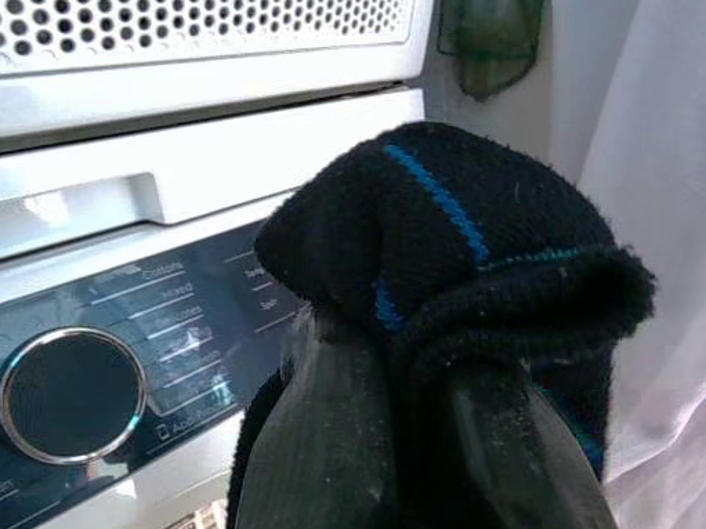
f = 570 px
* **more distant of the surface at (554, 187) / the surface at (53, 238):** the surface at (53, 238)
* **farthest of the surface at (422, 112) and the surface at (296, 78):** the surface at (422, 112)
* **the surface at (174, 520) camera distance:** 272 mm
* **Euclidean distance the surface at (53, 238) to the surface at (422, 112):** 249 mm
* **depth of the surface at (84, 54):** 218 mm
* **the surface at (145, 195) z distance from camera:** 259 mm
